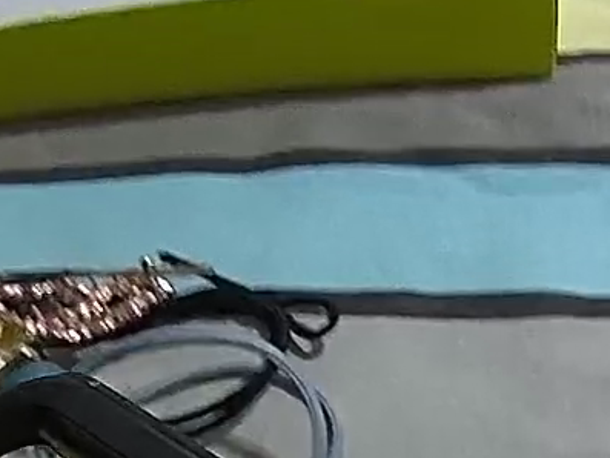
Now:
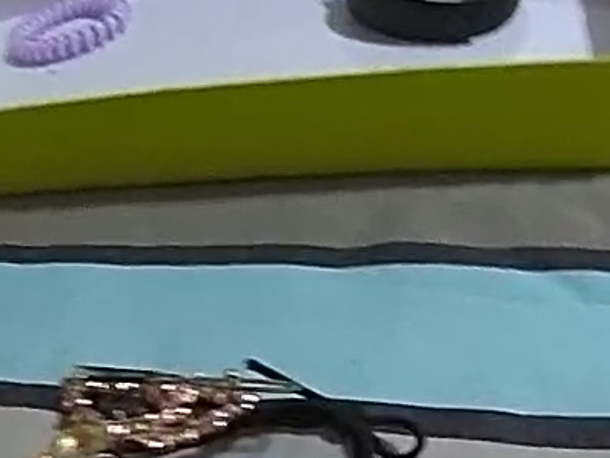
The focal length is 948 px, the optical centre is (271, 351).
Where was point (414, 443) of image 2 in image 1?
[327, 321]
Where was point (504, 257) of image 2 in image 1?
[405, 157]
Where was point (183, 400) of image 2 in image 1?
[98, 297]
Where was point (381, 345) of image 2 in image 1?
[290, 239]
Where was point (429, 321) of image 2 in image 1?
[335, 216]
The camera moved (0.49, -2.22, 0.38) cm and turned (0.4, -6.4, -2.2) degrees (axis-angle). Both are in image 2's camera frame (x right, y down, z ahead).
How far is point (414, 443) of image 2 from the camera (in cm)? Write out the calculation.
Match in image 1: (327, 321)
Lens distortion: small
Without the rotation = (327, 321) rotated by (-0.4, 6.4, 2.2) degrees = (435, 332)
Disparity in y = 332 - 443 = -111 px
Pixels from centre = 332 - 351 = -19 px
Depth = (focal length * move down - pixels from centre * move ahead) / disparity = (948 * (-2.22) - (-19) * 0.38) / (-111) = (-2104.56 - (-7.22)) / (-111) = -2097.34 / (-111) = 18.9 cm
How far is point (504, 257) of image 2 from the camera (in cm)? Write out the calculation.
Match in image 1: (405, 157)
Lens distortion: too large to triangulate
Depth by eye ≈ 22.4 cm
